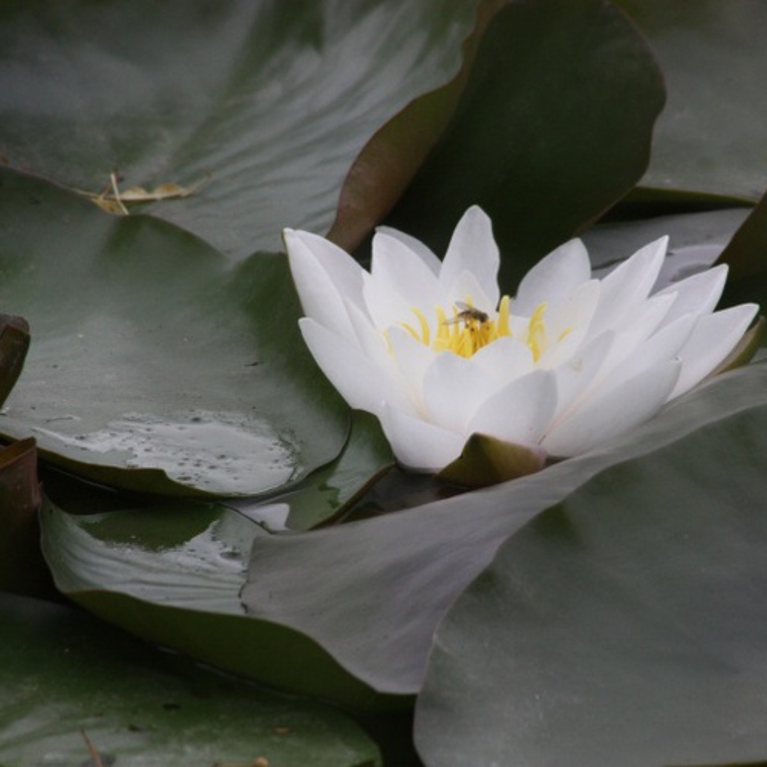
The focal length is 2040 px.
Question: What is the longest measurement of the white water lily flower? In centimetres, please. Digits only.
Answer: 10.3

Question: Determine the length of the dry brown leaf fragment. In centimetres, please. Digits only.
Answer: 3.9

Question: Tell me how far into the scene the dry brown leaf fragment sits, measured from the camera. In centimetres, please. Digits only.
Answer: 61.3

Question: So how far away from us is the green lily pad at <189, 592> in this picture? In centimetres, please. Digits only.
Answer: 44.6

Question: Compute the depth of the pointed white petal at <614, 412> in camera coordinates. In centimetres, please. Digits only.
Answer: 48.2

Question: Can you tell how far the white water lily flower is from the camera? In centimetres, please. Digits only.
Answer: 47.0

